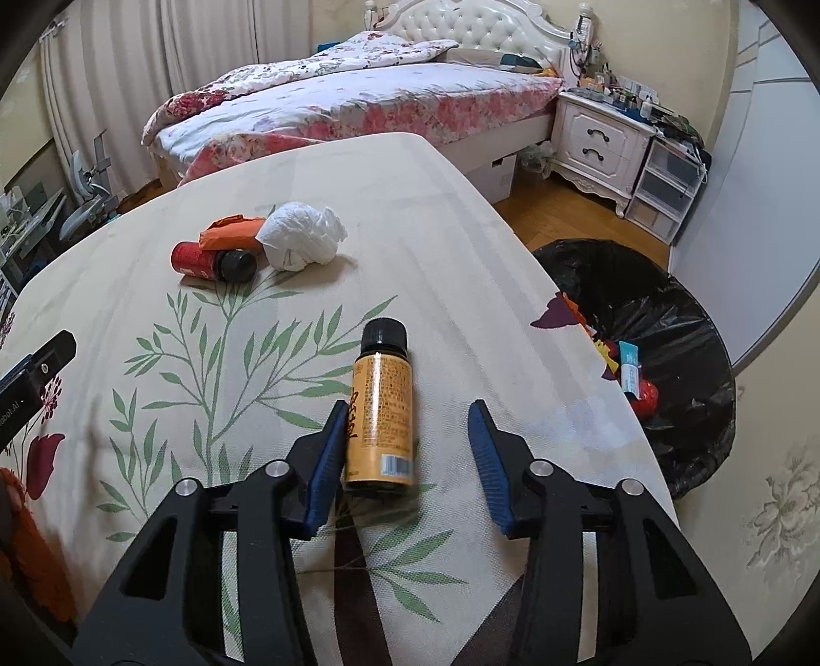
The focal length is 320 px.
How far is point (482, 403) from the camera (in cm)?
11.5
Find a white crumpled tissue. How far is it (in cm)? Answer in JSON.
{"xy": [303, 242], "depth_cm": 16.3}
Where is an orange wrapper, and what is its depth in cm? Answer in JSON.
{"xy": [233, 232], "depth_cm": 16.8}
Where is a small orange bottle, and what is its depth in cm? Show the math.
Location: (381, 405)
Edges: (349, 405), (415, 408)
Size in pixels = √((415 - 349)² + (408 - 405)²) = 66 px
Actual size ≈ 2.4 cm
Depth = focal length · actual size / size in pixels = 320 · 2.4 / 66 = 11.6 cm
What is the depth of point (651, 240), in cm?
128.5
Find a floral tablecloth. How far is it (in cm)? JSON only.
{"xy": [421, 215], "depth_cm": 21.2}
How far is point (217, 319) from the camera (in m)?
0.161
